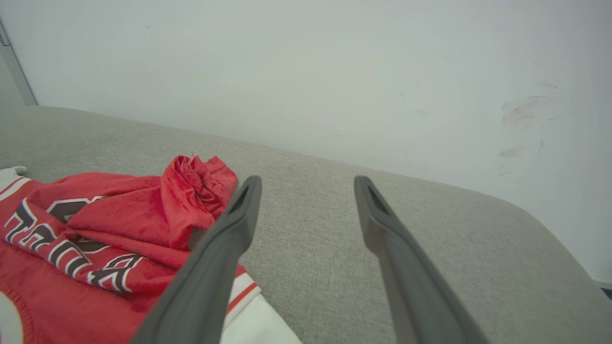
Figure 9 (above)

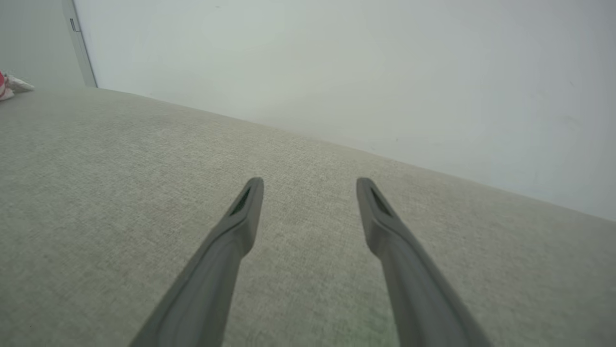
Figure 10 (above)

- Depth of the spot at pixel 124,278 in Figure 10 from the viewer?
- ~11.1 centimeters
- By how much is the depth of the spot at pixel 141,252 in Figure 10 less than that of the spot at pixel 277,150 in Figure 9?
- 29.7 centimeters
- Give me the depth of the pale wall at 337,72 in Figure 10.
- ~44.7 centimeters
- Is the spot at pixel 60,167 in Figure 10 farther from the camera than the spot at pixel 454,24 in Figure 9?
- no
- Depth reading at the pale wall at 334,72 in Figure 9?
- ~49.8 centimeters
